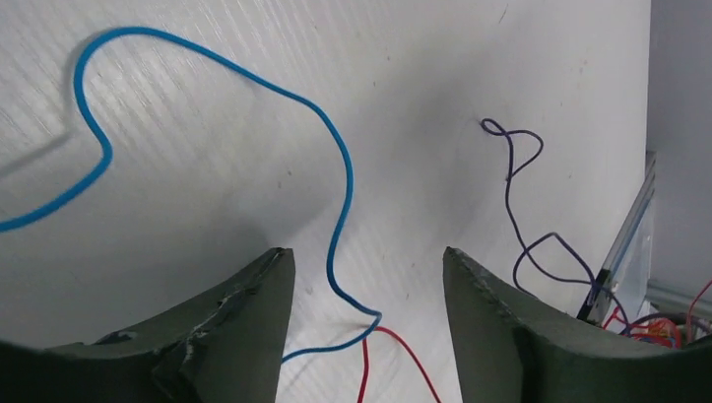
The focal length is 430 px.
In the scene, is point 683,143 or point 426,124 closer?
point 426,124

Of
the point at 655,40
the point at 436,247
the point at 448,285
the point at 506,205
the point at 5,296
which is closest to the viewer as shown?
the point at 5,296

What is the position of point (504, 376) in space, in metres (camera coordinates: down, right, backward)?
(0.033, 0.028, -0.078)

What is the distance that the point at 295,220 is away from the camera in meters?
0.166

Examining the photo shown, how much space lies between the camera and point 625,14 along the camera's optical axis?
1.284 ft

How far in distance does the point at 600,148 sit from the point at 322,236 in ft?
1.140

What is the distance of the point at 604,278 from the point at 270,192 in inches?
19.20

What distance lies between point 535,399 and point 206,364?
54 millimetres

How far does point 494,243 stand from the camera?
28.5cm

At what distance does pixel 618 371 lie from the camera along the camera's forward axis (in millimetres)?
42

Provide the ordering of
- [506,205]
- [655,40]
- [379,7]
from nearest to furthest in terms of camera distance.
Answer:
[379,7], [506,205], [655,40]

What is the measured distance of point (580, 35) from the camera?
323 millimetres

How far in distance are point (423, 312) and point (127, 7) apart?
0.197 metres

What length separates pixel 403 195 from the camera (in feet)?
0.686

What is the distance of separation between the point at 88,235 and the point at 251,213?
50mm

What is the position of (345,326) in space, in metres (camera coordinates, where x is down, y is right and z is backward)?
(0.058, -0.005, -0.197)

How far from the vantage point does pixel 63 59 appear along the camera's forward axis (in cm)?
10.7

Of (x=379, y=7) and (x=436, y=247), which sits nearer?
(x=379, y=7)

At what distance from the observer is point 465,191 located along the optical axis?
0.247 metres

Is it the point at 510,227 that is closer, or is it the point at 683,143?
the point at 510,227

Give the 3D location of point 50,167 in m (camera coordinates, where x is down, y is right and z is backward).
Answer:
(-0.009, -0.077, -0.110)

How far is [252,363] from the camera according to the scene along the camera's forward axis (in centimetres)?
9.9

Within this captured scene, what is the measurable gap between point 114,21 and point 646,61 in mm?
554
